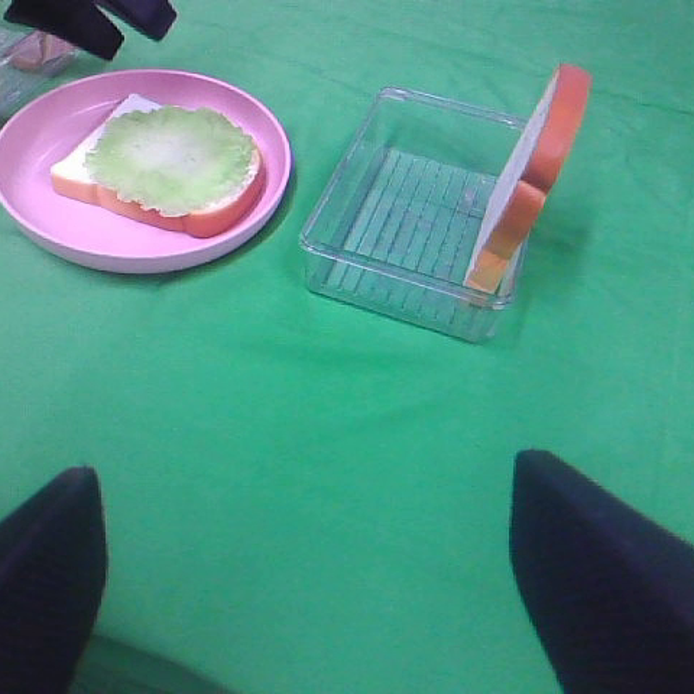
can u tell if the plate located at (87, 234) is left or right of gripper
That's left.
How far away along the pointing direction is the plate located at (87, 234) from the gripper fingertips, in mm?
About 379 millimetres along the axis.
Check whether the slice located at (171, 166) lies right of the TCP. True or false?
False.
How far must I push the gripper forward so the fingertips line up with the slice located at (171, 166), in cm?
Approx. 40.2 centimetres.
